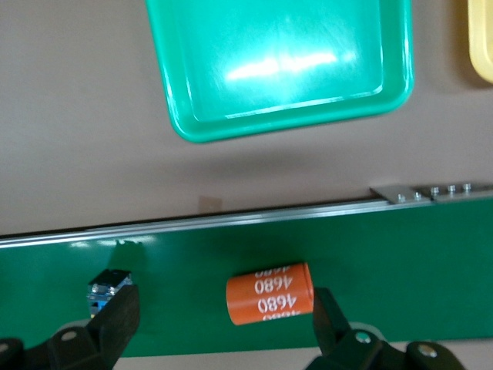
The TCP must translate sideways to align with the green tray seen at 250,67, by 1.5 cm to the right.
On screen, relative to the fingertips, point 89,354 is lower.
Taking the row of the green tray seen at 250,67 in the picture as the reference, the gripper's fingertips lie below it.
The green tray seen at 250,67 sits 32.3 cm from the camera.
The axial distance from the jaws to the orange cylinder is 10.6 cm.
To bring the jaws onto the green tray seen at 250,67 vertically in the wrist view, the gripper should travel 16.9 cm up.
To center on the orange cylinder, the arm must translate right.
